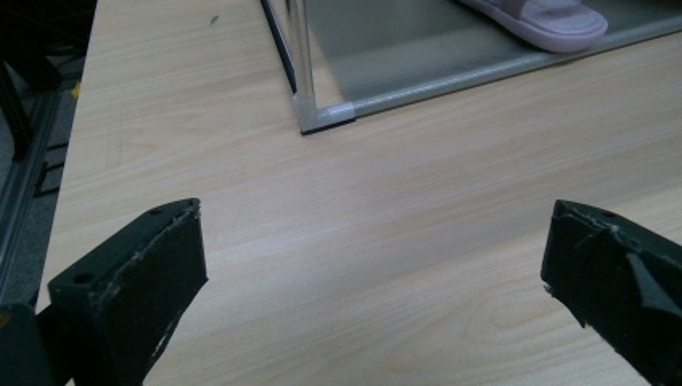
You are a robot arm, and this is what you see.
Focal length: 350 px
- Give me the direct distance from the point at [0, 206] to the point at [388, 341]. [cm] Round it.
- 132 cm
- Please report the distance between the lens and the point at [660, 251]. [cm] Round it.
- 7 cm
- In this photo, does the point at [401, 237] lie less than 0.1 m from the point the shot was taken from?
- no
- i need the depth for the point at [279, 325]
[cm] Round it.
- 16 cm
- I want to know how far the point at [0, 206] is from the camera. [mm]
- 1005 mm
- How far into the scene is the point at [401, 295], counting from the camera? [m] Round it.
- 0.17 m
